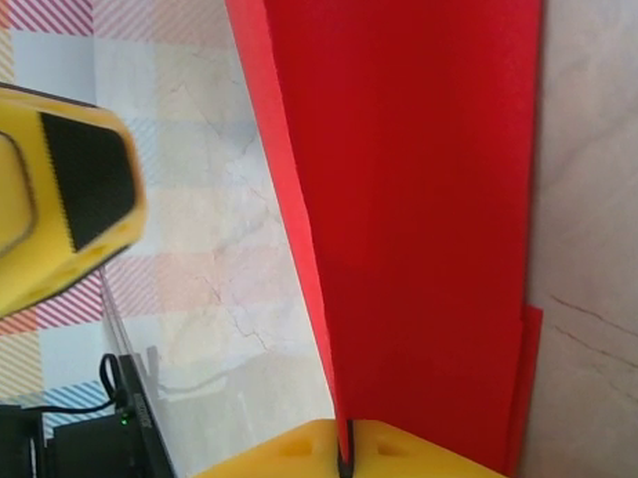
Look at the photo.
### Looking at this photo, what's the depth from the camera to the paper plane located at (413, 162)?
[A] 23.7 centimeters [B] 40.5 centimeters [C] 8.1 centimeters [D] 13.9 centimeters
[C]

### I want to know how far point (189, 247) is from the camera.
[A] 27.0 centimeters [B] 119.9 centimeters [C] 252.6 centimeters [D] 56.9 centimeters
[A]

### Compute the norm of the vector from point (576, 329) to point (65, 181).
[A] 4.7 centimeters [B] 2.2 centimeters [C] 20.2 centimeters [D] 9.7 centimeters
[D]

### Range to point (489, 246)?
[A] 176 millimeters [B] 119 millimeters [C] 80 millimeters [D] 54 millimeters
[C]

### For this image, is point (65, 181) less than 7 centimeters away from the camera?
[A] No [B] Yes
[A]

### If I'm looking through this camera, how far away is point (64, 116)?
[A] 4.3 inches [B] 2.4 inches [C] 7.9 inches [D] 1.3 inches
[A]

